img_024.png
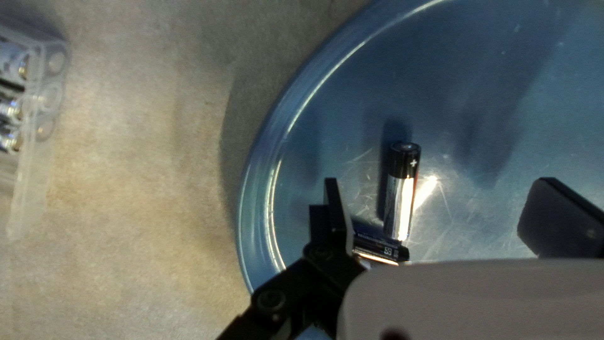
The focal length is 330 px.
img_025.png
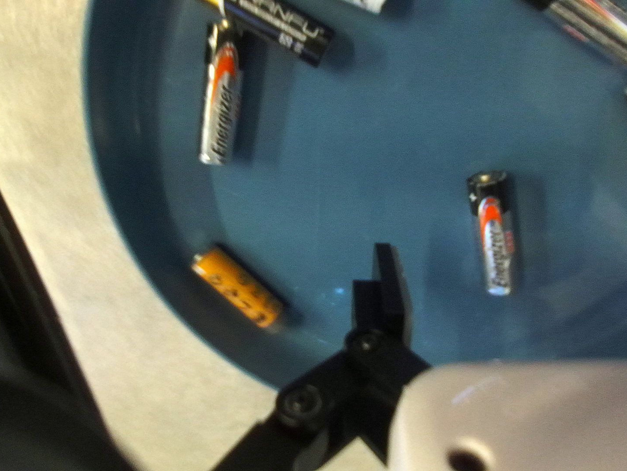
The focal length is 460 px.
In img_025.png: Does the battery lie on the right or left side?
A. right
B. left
A.
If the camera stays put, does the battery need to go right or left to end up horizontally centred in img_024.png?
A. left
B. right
A.
